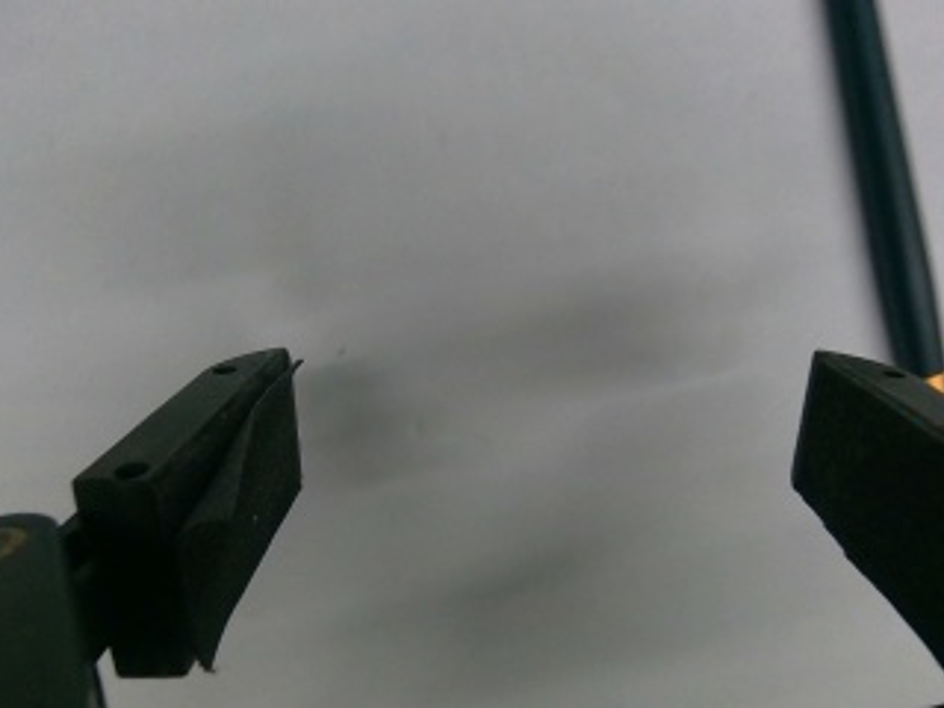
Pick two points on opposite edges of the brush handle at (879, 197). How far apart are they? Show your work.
True span ≈ 1.0 cm
Endpoints: (861, 201), (913, 190)
Span in the image = √((913 - 861)² + (201 - 190)²) = 53 px
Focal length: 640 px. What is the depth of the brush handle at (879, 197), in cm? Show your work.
Distance from the camera = focal length · true span / span in the image = 640 · 1.0 / 53 = 12.1 cm
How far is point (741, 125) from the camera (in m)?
0.112
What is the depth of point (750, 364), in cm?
12.6
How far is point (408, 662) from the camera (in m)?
0.137
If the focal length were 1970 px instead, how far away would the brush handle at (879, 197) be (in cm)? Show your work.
Distance from the camera = focal length · true span / span in the image = 1970 · 1.0 / 53 = 37.2 cm
